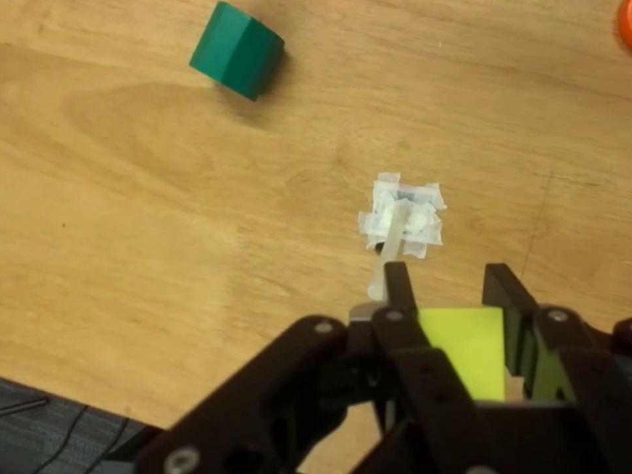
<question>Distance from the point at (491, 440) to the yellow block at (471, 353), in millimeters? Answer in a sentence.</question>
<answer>The distance is about 70 mm.</answer>
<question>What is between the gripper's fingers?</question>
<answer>A yellow-green block</answer>
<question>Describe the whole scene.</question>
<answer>A black gripper is over a wooden surface, with a yellow-green block between its fingers. A dark green block with angled sides sits near the top, and part of a round orange object shows at the top right corner. Near the middle there is a patch of whitish tape, and a dark grey area with cables is visible at the bottom left.</answer>
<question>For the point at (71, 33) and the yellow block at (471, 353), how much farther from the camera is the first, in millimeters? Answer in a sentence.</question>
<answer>My estimate is 173 mm.</answer>
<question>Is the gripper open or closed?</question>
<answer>The gripper's fingers are apart, so it is at least partly open.</answer>
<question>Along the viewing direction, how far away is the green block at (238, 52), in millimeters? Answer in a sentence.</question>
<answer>The depth is 253 mm.</answer>
